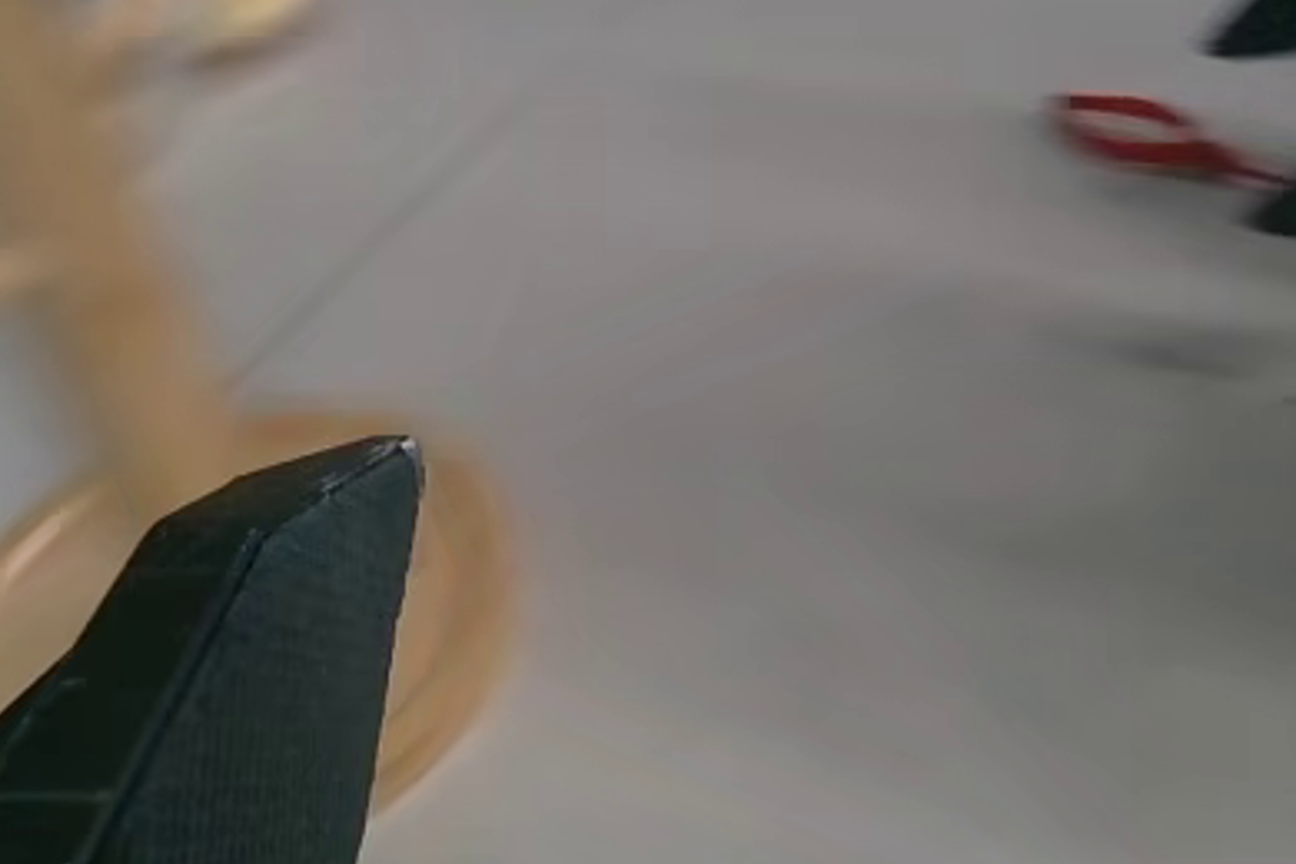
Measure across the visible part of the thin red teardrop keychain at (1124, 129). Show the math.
True size ≈ 7.2 cm
Edge pixels: (1052, 113), (1256, 160)
Size in pixels = √((1256 − 1052)² + (160 − 113)²) = 209 px
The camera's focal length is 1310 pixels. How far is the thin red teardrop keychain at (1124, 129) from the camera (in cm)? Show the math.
Distance = focal length × true size / size in pixels = 1310 × 7.2 / 209 = 45.1 cm
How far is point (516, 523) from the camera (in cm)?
32.6
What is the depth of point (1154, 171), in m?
0.437
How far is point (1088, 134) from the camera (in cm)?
45.5
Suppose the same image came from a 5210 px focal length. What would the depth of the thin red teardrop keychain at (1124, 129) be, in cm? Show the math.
Distance = focal length × true size / size in pixels = 5210 × 7.2 / 209 = 179.5 cm
